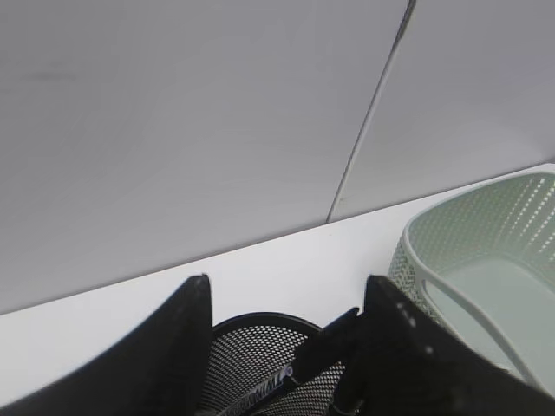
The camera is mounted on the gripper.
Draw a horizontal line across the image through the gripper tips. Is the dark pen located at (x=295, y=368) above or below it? The dark pen located at (x=295, y=368) appears below the gripper tips in the image.
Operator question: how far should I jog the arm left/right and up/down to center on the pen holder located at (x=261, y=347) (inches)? Move the gripper 0.4 inches to the left and 2.4 inches down.
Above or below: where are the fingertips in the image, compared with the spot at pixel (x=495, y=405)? In the image, the fingertips are above the spot at pixel (x=495, y=405).
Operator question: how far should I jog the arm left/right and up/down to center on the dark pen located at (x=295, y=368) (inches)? Move the gripper 0.2 inches to the right and 2.5 inches down.
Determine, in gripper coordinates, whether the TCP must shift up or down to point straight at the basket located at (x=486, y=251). In the tool frame, pointing straight at the basket located at (x=486, y=251) requires the gripper to move down.
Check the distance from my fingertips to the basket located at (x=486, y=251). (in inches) I estimate 13.3 inches.
